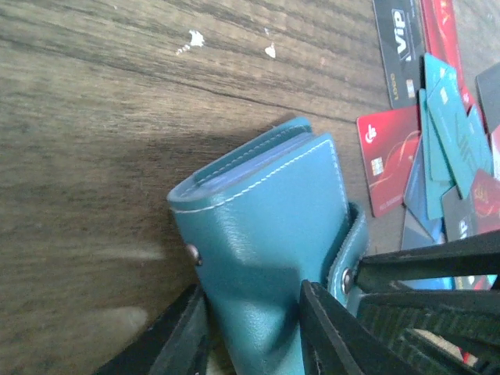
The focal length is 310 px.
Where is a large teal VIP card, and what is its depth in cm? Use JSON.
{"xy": [445, 105], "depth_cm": 21.5}
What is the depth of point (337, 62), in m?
0.147
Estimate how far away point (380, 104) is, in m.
0.170
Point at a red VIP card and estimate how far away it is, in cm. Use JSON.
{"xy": [389, 134], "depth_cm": 17.3}
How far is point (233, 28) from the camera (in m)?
0.110
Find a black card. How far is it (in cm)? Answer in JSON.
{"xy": [488, 80], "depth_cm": 28.8}
